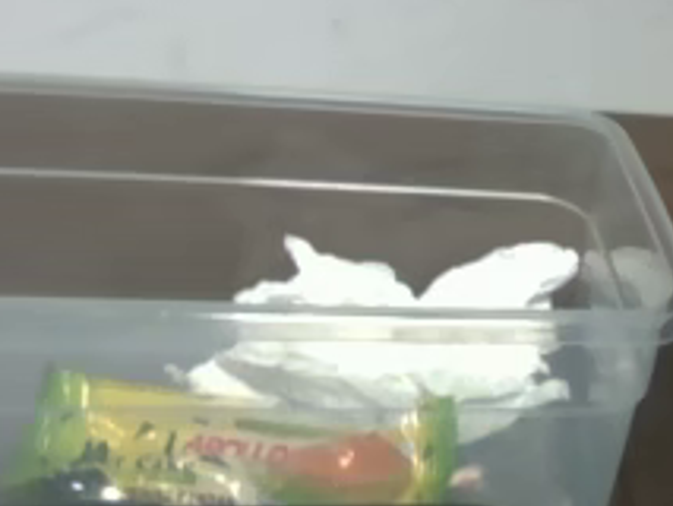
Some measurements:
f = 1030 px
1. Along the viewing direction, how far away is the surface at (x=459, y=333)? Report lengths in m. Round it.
approx. 0.25 m
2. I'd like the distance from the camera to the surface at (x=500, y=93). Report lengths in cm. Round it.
approx. 61 cm
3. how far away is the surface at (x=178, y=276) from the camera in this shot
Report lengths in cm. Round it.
approx. 39 cm
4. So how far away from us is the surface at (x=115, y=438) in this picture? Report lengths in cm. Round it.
approx. 27 cm
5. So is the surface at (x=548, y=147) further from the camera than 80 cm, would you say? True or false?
false
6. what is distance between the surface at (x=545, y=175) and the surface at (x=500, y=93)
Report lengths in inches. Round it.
approx. 10 in
